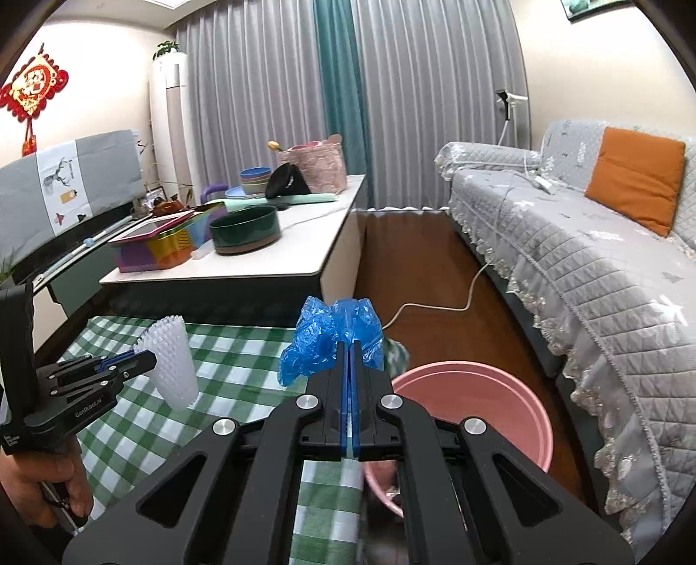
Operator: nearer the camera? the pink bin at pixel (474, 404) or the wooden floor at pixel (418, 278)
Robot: the pink bin
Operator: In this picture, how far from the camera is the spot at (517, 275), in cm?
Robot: approximately 69.8 cm
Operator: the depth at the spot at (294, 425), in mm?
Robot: approximately 68 mm
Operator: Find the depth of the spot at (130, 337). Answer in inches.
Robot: approximately 16.4 in
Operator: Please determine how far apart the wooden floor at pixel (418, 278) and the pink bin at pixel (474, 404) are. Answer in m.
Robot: approximately 0.821 m
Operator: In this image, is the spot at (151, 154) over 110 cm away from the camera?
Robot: yep
